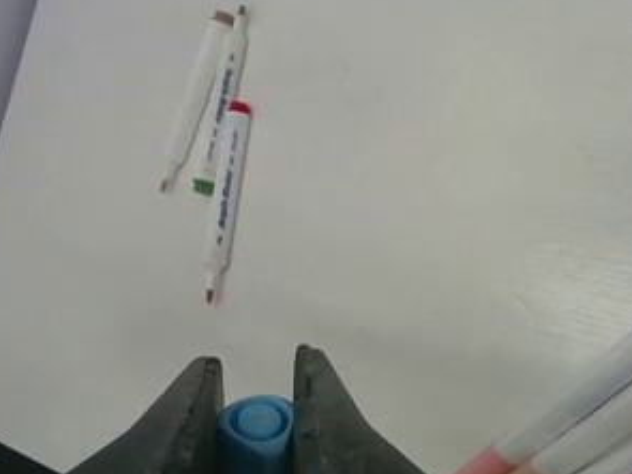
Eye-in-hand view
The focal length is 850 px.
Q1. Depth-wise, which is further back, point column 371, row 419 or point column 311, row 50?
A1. Point column 311, row 50

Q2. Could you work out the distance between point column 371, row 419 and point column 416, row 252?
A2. 74 millimetres

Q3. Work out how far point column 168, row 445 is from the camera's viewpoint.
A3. 98 millimetres

